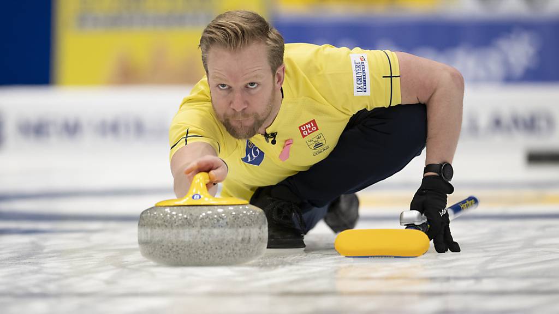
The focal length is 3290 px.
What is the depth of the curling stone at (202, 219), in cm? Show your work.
Edge pixels: (137, 222), (267, 222)
Actual size ~ 30.7 cm
Size in the image = 267 - 137 = 130 px
Distance from the camera = focal length * actual size / size in the image = 3290 * 30.7 / 130 = 776.9 cm
